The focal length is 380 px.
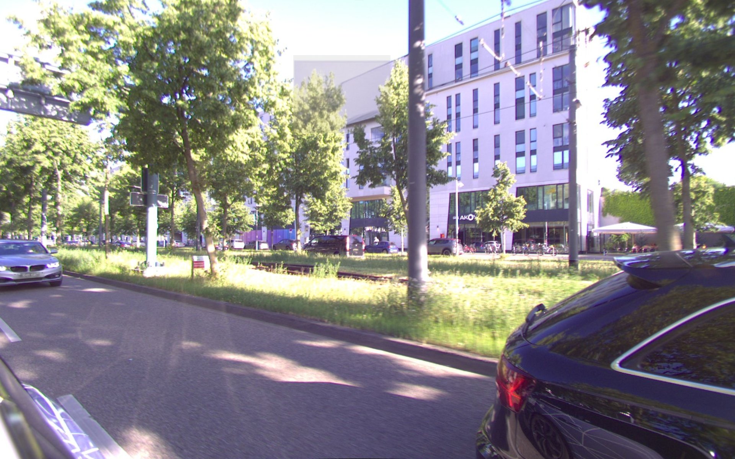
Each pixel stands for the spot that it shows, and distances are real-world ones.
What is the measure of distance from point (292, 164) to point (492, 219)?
48.4 ft

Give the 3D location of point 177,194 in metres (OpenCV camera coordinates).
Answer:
(-18.50, -3.27, 38.32)

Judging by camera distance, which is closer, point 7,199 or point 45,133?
point 45,133

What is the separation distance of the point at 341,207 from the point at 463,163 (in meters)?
15.6

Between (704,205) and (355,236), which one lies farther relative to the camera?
(355,236)

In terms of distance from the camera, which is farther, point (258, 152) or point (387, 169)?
point (258, 152)

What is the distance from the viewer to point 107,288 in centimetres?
1180

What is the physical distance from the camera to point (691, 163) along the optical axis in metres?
12.3

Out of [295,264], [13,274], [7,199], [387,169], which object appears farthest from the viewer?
[7,199]

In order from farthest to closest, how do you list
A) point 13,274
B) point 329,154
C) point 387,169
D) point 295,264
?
1. point 329,154
2. point 295,264
3. point 387,169
4. point 13,274

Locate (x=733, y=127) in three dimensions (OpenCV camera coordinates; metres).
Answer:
(11.04, -2.92, 11.34)

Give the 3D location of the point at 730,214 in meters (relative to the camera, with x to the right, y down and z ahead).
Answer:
(36.99, -1.32, 38.26)

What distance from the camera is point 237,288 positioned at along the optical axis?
9185 millimetres

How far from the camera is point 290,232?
60.7 m

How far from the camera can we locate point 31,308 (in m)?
8.49

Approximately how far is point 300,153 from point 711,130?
2185 centimetres

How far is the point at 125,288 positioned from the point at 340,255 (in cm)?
1133

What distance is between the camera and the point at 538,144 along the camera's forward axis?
39.4 m

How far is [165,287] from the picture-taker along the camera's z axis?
10.1m

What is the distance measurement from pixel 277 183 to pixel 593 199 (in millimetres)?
36969

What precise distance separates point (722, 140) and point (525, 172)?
26860 mm

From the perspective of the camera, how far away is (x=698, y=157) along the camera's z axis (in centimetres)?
1358

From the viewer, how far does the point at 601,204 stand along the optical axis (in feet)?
150
